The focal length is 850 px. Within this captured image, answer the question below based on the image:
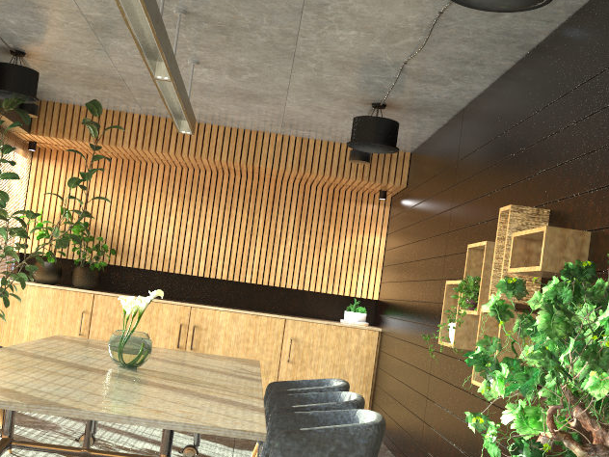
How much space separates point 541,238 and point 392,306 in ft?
18.2

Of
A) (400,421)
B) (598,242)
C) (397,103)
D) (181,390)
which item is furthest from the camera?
(400,421)

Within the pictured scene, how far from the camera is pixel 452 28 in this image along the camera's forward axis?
19.3 feet

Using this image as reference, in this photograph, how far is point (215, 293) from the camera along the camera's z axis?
11.7 meters

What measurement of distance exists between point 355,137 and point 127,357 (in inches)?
140

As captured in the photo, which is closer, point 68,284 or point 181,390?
point 181,390

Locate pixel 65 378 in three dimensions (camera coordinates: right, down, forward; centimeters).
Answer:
(-134, 84, 473)

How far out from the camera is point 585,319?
10.3 feet

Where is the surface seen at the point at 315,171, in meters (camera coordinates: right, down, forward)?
(0.14, -0.70, 10.58)

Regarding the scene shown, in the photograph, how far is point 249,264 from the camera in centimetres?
1157

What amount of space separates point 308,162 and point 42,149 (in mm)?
3689

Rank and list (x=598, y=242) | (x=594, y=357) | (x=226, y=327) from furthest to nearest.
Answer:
(x=226, y=327) > (x=598, y=242) > (x=594, y=357)

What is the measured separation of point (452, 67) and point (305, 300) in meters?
5.60

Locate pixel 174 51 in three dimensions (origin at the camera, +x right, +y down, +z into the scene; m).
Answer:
(-0.94, -1.28, 6.28)

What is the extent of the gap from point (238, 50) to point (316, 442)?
3.74 m

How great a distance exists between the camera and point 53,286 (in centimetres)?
1079

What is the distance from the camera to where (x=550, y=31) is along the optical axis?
5.70m

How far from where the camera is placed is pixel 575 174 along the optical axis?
4.86 meters

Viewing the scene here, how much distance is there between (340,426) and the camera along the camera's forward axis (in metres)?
4.57

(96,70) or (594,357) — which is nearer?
(594,357)

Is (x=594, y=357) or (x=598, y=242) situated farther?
(x=598, y=242)

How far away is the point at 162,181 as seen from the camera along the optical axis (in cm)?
1179

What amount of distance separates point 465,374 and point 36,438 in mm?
3810
